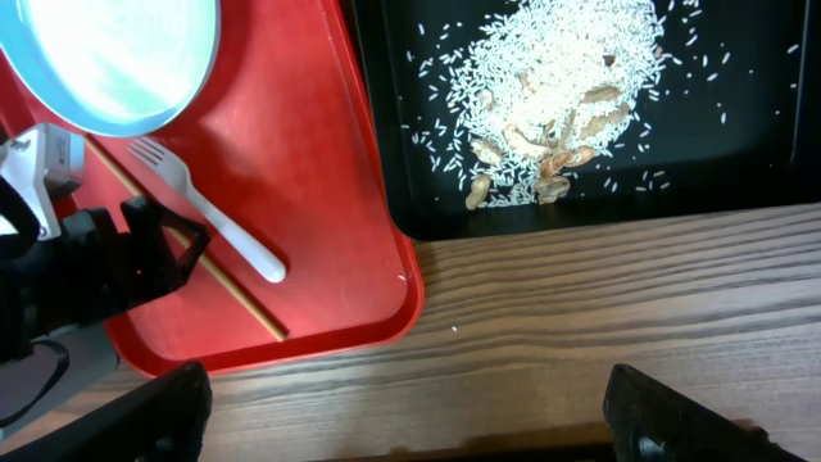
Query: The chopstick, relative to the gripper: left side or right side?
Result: left
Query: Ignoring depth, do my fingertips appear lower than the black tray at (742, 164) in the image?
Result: yes
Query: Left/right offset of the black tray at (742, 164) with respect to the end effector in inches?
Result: right by 8.4
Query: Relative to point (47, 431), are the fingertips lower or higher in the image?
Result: higher
